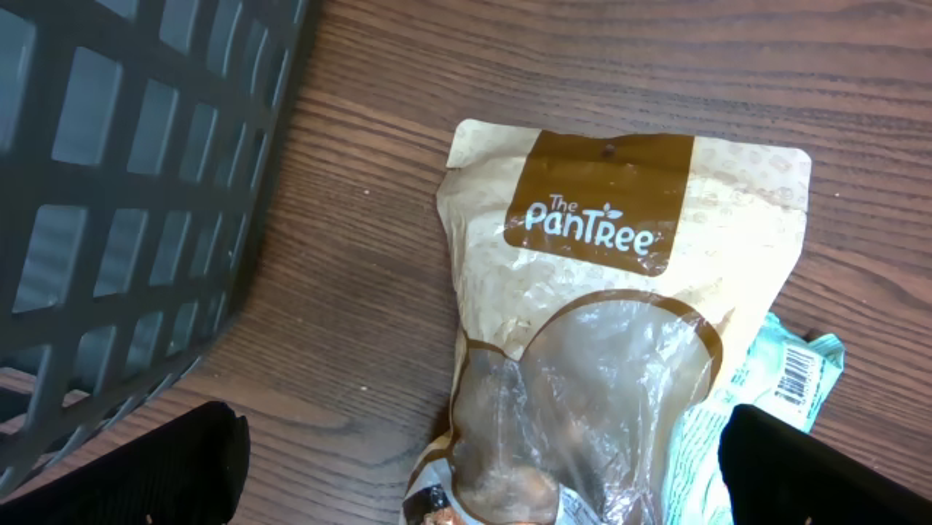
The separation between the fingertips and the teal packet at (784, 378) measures 19 cm.
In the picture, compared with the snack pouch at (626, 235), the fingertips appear lower.
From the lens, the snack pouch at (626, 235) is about 19 cm away.
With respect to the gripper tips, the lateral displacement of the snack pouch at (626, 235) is 7 cm right.
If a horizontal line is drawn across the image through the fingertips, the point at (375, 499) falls below it.
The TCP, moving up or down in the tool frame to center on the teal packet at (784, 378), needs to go 7 cm down.
